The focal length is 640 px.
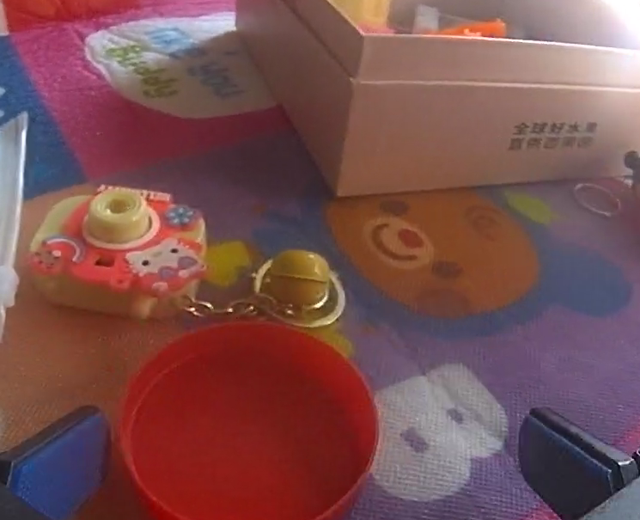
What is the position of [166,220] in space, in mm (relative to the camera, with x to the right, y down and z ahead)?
(-50, -13, 203)

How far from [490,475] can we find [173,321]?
0.344 ft

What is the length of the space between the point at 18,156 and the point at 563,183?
23.7 cm

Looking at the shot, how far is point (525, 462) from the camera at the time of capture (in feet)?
0.428

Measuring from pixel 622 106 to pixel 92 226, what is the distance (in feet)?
0.761

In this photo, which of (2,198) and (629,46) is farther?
(629,46)

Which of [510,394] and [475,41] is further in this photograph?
[475,41]

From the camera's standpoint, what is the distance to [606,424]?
0.182 meters

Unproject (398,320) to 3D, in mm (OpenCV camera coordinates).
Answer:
(25, 20, 208)

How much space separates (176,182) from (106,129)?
0.056m

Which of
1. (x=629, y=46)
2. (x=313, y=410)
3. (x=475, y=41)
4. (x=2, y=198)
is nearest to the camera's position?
(x=313, y=410)

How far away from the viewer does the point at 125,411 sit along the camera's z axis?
153 mm

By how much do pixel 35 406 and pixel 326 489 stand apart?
0.084 metres

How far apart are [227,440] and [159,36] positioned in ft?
0.954

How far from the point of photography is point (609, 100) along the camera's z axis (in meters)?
0.263

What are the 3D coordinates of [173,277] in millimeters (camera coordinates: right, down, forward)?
(-42, 5, 184)

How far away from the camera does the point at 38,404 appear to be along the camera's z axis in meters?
0.165

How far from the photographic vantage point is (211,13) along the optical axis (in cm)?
41.4

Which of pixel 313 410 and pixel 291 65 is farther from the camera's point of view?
pixel 291 65

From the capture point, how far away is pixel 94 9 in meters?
0.401

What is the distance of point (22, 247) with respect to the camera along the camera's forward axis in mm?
213

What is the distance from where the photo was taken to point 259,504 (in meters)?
0.150

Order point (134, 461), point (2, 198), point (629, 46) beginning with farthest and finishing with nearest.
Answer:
point (629, 46) → point (2, 198) → point (134, 461)
